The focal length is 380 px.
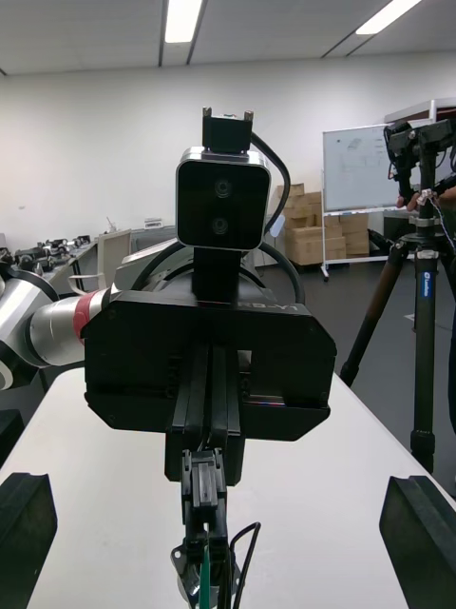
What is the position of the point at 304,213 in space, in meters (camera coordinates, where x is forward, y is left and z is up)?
(4.710, -1.031, 1.159)

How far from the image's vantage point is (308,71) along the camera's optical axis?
4.560 metres

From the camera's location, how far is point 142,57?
4118 millimetres

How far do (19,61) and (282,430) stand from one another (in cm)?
516.0

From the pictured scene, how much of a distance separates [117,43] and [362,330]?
4.110m

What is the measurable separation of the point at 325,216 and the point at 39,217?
136.20 inches

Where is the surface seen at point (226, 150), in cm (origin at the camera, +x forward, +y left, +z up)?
(17.0, -0.2, 7.1)

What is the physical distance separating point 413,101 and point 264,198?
578.6 cm

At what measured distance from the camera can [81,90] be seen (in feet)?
14.086

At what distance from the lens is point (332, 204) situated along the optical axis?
4.286 metres

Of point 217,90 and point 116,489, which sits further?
point 217,90

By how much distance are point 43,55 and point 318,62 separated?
3.164m

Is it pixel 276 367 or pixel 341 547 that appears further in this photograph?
pixel 341 547

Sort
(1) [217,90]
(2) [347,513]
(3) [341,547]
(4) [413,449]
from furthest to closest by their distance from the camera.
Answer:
(1) [217,90] → (4) [413,449] → (2) [347,513] → (3) [341,547]

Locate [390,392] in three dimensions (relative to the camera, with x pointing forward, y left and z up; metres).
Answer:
(2.223, -1.006, -0.520)

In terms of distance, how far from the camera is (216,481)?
0.317 feet

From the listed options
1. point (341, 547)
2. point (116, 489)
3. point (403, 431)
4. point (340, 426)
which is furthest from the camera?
point (403, 431)

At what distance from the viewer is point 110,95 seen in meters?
4.338

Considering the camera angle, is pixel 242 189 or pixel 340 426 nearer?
pixel 242 189

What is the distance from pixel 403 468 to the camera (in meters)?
0.596

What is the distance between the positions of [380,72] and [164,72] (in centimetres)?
268.6

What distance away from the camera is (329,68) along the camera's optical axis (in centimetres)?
457.3

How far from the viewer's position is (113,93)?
4.338m
